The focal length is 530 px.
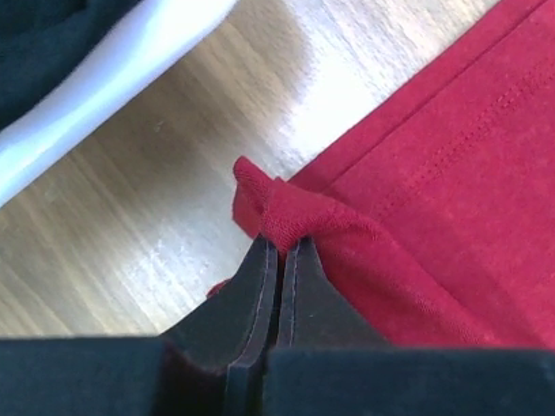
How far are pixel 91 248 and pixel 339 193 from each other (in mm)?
101

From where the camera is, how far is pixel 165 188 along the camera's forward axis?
8.44 inches

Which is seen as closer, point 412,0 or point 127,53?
point 127,53

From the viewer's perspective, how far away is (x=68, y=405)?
0.033 meters

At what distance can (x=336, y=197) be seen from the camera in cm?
20.6

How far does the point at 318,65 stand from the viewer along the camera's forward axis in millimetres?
207

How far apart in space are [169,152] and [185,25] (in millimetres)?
111

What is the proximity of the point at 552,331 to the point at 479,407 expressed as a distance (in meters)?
0.200

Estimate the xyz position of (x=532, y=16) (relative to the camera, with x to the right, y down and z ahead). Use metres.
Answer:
(0.099, -0.074, 0.196)

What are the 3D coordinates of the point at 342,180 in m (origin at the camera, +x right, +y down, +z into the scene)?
(0.025, -0.011, 0.206)

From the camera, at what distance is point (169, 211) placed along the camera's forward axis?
0.215 metres

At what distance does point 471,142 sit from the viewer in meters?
0.202

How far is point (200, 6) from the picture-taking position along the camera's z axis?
0.349 feet

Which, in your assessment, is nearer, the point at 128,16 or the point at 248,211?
the point at 128,16

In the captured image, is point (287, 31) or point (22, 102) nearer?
point (22, 102)

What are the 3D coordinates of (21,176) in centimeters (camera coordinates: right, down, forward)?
(-5.2, -0.7, 11.0)

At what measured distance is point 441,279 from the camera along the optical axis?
8.08 inches

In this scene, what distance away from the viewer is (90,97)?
106mm

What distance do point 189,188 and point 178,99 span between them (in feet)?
0.116

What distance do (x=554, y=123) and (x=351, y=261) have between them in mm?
99
